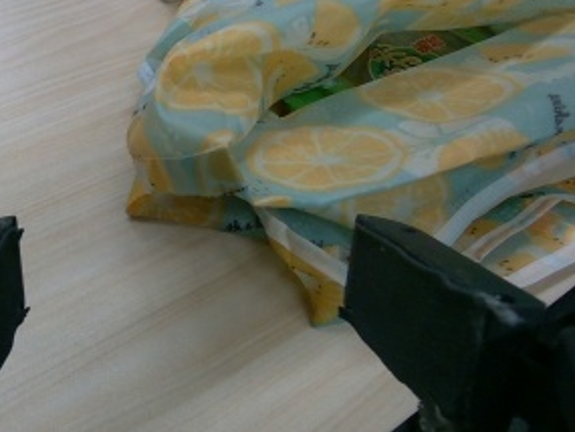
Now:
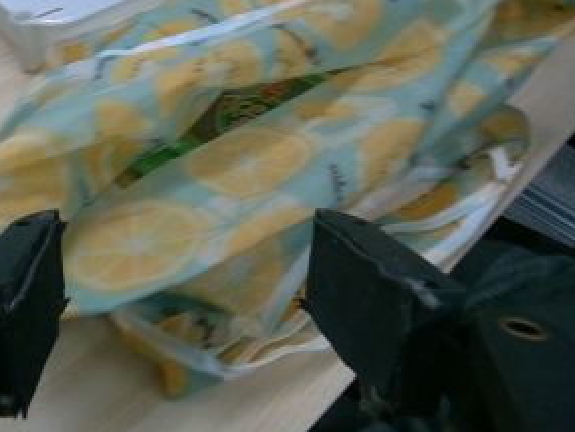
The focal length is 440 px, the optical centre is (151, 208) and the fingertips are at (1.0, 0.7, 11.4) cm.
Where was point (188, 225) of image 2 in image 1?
[381, 143]
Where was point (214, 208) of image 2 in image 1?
[408, 131]
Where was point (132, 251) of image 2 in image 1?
[320, 163]
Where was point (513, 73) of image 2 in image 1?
out of view
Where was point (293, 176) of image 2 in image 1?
[500, 105]
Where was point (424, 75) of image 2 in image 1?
out of view
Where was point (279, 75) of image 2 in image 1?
[492, 4]
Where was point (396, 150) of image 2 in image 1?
out of view
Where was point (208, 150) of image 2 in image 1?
[382, 85]
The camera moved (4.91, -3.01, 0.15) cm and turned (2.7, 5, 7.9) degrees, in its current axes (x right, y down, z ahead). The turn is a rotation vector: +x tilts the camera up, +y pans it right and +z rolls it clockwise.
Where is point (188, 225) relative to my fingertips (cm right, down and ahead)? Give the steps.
Same point in image 1: (381, 143)
Lens distortion: small
Corrected for the turn = (381, 143) rotated by (-2.7, -5, -7.9) degrees = (324, 139)
Shift in x = 324 - 188 = 136 px
Pixels from centre = 324 - 151 = 173 px
Depth = (focal length * move right - pixels from centre * move ahead) / shift = (440 * 4.91 - 173 * 0.15) / 136 = (2160.4 - 25.95) / 136 = 2134.45 / 136 = 15.7 cm
Right of the camera = (x - centre x) * depth / focal length = (188 - 151) * 15.7 / 440 = 1.3 cm
Down from the camera = (y - centre y) * depth / focal length = (225 - 208) * 15.7 / 440 = 0.6 cm
From the fingertips = (right, down, depth) - fingertips = (1.3, 0.6, 15.7) - (1.0, 0.7, 11.4) = (0.3, -0.1, 4.3) cm
Is that point where the fingertips would close? no
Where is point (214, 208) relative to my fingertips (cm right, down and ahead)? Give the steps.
Same point in image 1: (408, 131)
Lens distortion: small
Corrected for the turn = (408, 131) rotated by (-2.7, -5, -7.9) degrees = (346, 125)
Shift in x = 346 - 214 = 132 px
Pixels from centre = 346 - 151 = 195 px
Depth = (focal length * move right - pixels from centre * move ahead) / shift = (440 * 4.91 - 195 * 0.15) / 132 = (2160.4 - 29.25) / 132 = 2131.15 / 132 = 16.1 cm
Right of the camera = (x - centre x) * depth / focal length = (214 - 151) * 16.1 / 440 = 2.3 cm
Down from the camera = (y - centre y) * depth / focal length = (208 - 208) * 16.1 / 440 = 0.0 cm
From the fingertips = (right, down, depth) - fingertips = (2.3, 0.0, 16.1) - (1.0, 0.7, 11.4) = (1.3, -0.7, 4.7) cm
Is that point where the fingertips would close? no
